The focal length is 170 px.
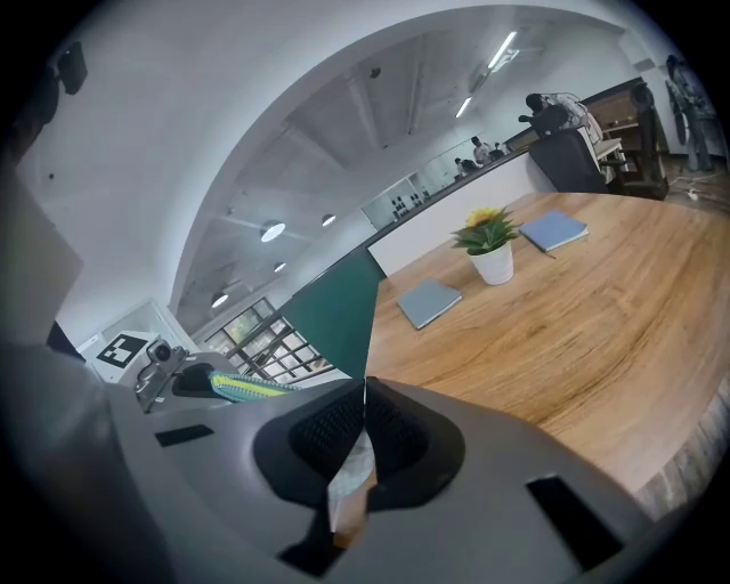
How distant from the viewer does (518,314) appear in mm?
266

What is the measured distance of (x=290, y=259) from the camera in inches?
209.90

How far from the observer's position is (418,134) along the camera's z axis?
157.59 inches

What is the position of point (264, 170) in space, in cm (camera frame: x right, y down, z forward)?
(-194.1, -228.2, 258.4)

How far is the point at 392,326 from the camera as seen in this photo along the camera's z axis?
52.6 centimetres

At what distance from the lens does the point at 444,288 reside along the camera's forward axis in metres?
0.495

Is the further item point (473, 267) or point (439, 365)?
point (473, 267)

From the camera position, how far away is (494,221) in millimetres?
320

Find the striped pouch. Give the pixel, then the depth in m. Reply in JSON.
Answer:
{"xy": [245, 388], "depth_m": 0.103}

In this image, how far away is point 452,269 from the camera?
577 mm

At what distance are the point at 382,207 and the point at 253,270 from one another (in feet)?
14.568

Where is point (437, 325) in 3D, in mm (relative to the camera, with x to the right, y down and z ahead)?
(172, 84, 401)

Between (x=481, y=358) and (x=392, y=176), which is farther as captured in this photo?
(x=392, y=176)

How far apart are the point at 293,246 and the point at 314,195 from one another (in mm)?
1717

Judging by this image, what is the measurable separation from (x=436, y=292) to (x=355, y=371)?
41.37 inches

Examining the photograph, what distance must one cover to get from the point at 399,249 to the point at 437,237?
210 millimetres

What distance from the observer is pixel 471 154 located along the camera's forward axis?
3.974 meters

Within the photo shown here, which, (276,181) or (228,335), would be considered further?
(228,335)
